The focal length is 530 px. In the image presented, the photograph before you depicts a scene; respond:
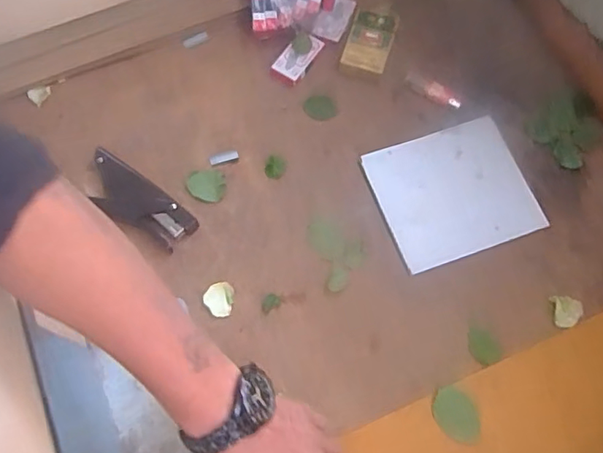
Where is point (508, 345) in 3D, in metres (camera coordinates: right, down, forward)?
(0.221, 0.127, 0.572)

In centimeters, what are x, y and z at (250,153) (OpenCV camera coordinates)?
(-6.2, -8.9, 65.1)

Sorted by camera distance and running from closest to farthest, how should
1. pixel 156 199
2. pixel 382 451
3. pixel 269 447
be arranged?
pixel 269 447
pixel 382 451
pixel 156 199

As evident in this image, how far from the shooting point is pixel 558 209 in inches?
24.47

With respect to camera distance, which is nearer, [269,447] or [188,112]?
[269,447]

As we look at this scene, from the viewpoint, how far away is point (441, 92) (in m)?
0.675

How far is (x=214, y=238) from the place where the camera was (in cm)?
61.0

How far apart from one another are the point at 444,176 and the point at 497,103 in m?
0.126

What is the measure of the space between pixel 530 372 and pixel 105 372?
0.437 m

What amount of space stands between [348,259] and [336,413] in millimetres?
164

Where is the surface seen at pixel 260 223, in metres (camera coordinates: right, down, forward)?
(-0.047, -0.004, 0.622)

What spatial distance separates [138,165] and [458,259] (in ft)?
1.278

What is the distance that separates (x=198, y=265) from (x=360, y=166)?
22.3cm

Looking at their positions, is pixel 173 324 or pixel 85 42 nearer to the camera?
pixel 173 324

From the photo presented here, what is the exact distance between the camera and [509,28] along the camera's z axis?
0.740 meters

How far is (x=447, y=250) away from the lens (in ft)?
1.997

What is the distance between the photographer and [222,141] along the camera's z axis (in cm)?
65.6

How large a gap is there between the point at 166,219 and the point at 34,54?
0.281 metres

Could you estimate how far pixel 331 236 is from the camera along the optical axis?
0.612 metres

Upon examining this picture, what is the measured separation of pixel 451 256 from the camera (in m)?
0.606

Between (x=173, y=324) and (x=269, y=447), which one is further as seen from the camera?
(x=269, y=447)

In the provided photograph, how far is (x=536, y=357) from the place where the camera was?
56.5cm

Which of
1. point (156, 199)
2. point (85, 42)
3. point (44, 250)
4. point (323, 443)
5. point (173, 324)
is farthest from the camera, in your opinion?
point (85, 42)
